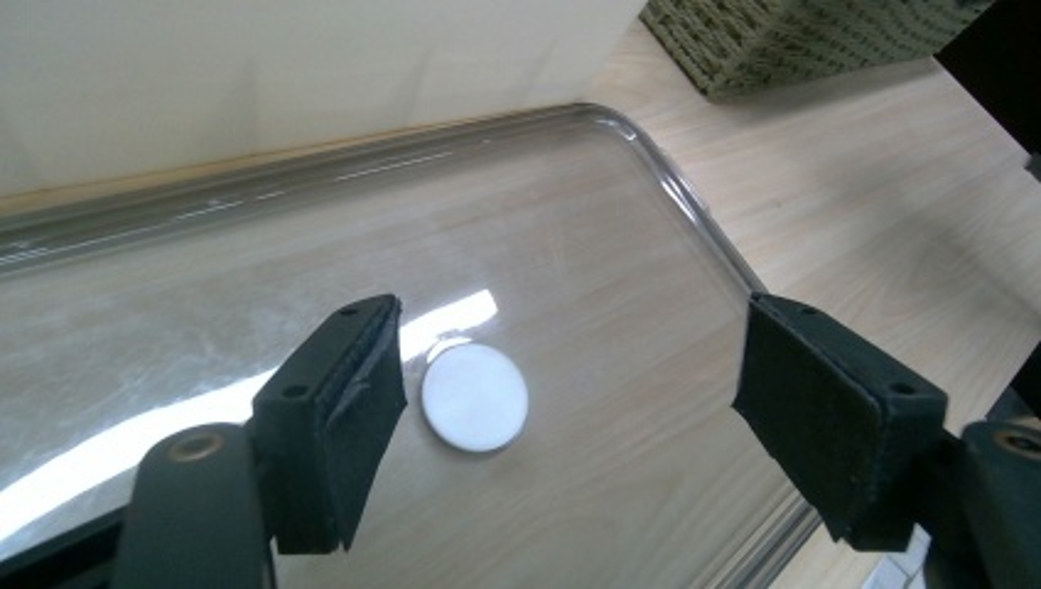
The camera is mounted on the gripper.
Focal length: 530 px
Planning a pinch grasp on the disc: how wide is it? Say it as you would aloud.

Three centimetres.

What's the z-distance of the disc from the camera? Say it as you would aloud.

Seventeen centimetres.

